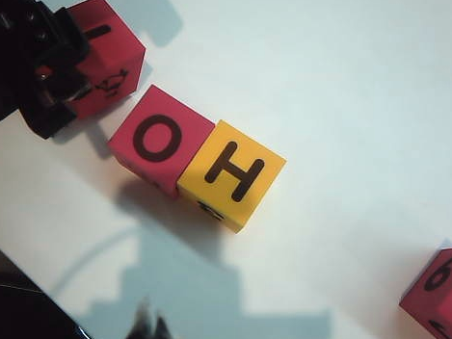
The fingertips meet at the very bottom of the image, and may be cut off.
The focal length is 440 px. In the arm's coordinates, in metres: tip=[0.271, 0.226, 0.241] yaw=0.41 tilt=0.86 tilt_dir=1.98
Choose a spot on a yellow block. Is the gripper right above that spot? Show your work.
Yellow block: at (231, 171)
Where the gripper would land: (182, 305)
Offset right in the image ≈ 0.029 m
Offset up in the image ≈ 0.080 m
Image right, in the arm's axes = (cos(yaw), sin(yaw)) = (cos(0.41), sin(0.41)) = (0.917, 0.399)
Image up, in the arm's axes = (-sin(yaw), cos(yaw)) = (-0.399, 0.917)
Move = offset right × image right + offset up × image up = 0.029 × (0.917, 0.399) + 0.080 × (-0.399, 0.917) = (-0.005, 0.085) m
Target = tip + move = (0.271, 0.226) + (-0.005, 0.085) = (0.266, 0.311) m
Length of the move = √((-0.005)² + 0.085²) = 0.085 m
Lined up (within 0.02 m)? 0.085 ≥ 0.02, so no
